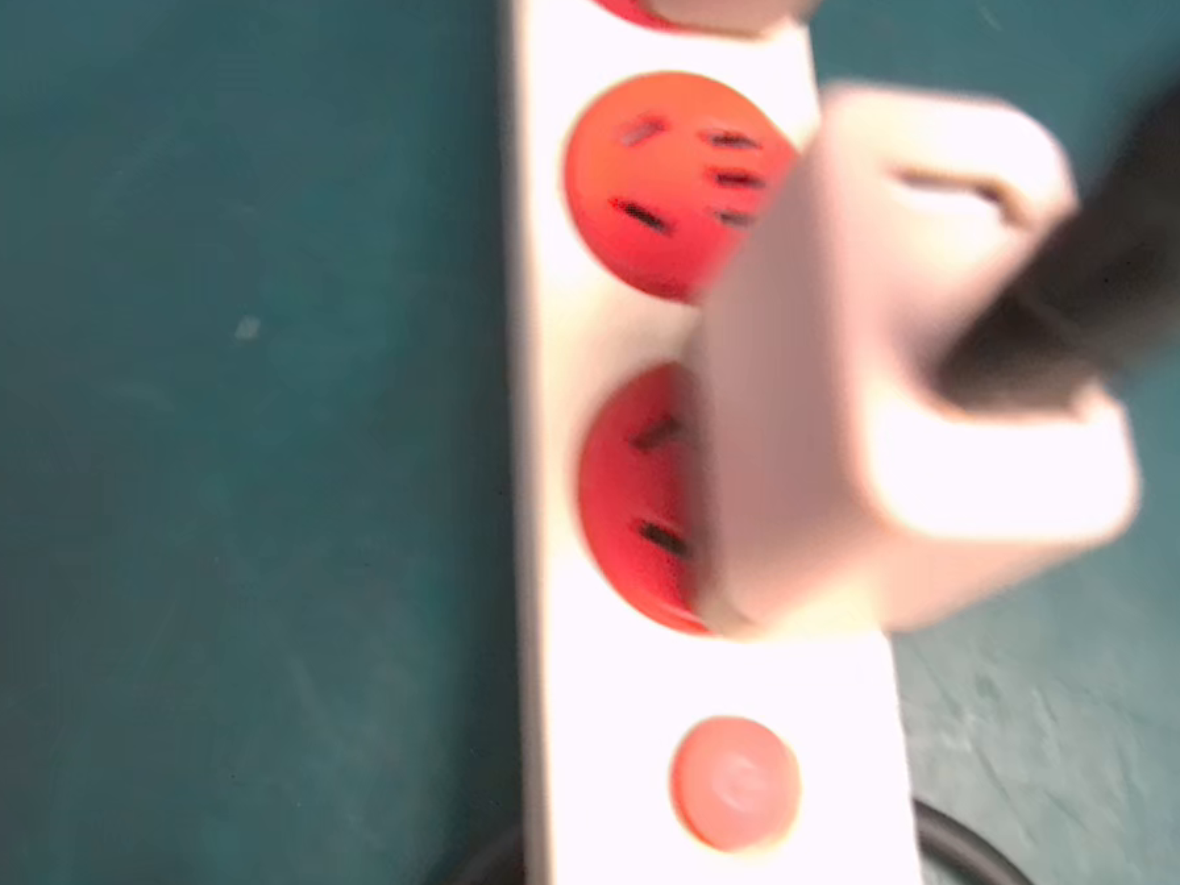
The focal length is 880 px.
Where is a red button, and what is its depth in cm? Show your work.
Position in the image: (739, 790)
Edge pixels: (672, 784), (800, 784)
Span in pixels = 800 - 672 = 128 px
True span: about 1.6 cm
Depth = focal length * true span / span in pixels = 880 * 1.6 / 128 = 11.0 cm
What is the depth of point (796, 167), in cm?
8.1
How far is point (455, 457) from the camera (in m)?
0.14
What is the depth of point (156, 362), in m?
0.14
